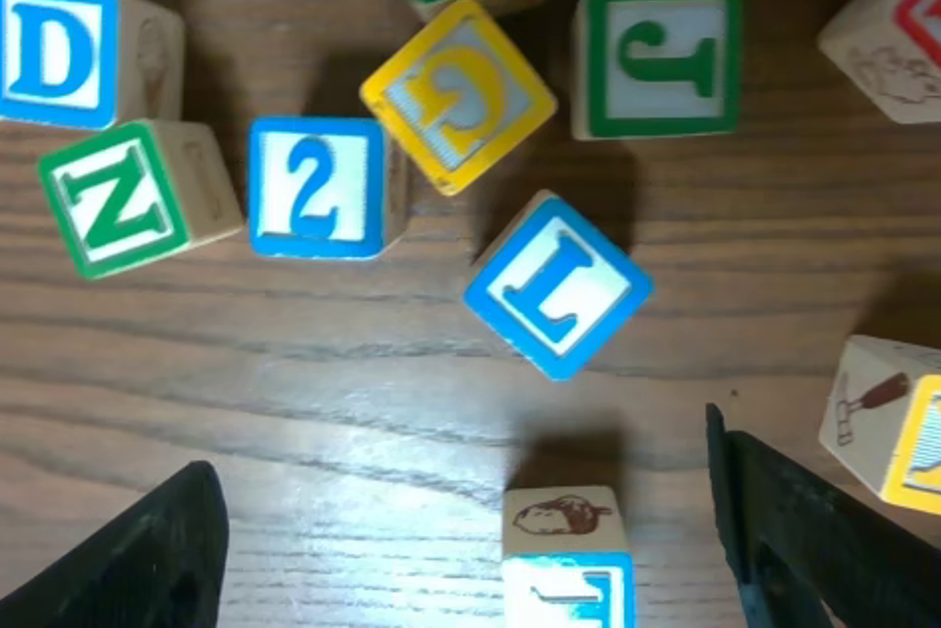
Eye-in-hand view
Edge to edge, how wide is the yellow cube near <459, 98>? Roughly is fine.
3 centimetres.
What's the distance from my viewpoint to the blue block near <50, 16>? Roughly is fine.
14 centimetres.
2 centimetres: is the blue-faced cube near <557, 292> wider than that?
Yes.
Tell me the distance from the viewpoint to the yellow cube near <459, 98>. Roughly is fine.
13 centimetres.
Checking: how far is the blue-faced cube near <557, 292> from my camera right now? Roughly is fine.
14 centimetres.
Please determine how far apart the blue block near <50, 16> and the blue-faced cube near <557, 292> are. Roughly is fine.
12 centimetres.
